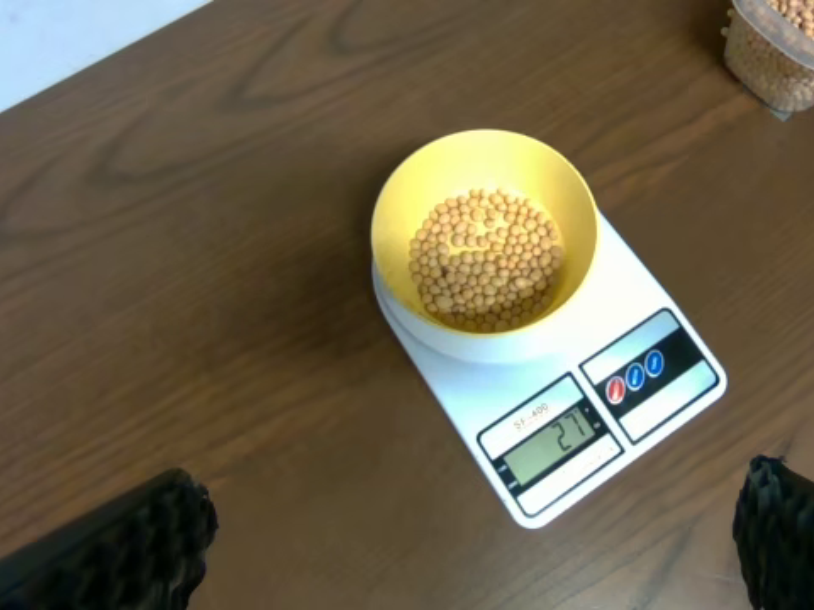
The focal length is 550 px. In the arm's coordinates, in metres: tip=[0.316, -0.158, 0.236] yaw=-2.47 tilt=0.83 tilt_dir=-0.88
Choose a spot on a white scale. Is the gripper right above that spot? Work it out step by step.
White scale: at (560, 415)
Going straight down, the gripper lands at: (482, 513)
Offset right in the picture ~ 0.045 m
Offset up in the picture ~ 0.054 m
Picture right, in the arm's axes = (cos(yaw), sin(yaw)) = (cos(-2.47), sin(-2.47)) = (-0.783, -0.622)
Picture up, in the arm's axes = (-sin(yaw), cos(yaw)) = (0.622, -0.783)
Move = offset right * picture right + offset up * picture up = 0.045 * (-0.783, -0.622) + 0.054 * (0.622, -0.783) = (-0.002, -0.070) m
Target = tip + move = (0.316, -0.158) + (-0.002, -0.070) = (0.314, -0.228) m
Distance to move = sqrt((-0.002)**2 + (-0.070)**2) = 0.070 m
Lined up (within 0.02 m)? 0.070 >= 0.02, so no
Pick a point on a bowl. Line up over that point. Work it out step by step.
Bowl: at (484, 158)
Going straight down, the gripper lands at: (482, 513)
Offset right in the picture ~ 0.001 m
Offset up in the picture ~ 0.194 m
Picture right, in the arm's axes = (cos(yaw), sin(yaw)) = (cos(-2.47), sin(-2.47)) = (-0.783, -0.622)
Picture up, in the arm's axes = (-sin(yaw), cos(yaw)) = (0.622, -0.783)
Move = offset right * picture right + offset up * picture up = 0.001 * (-0.783, -0.622) + 0.194 * (0.622, -0.783) = (0.120, -0.153) m
Target = tip + move = (0.316, -0.158) + (0.120, -0.153) = (0.436, -0.311) m
Distance to move = sqrt(0.120**2 + (-0.153)**2) = 0.194 m
Lined up before moving (within 0.02 m)? 0.194 >= 0.02, so no
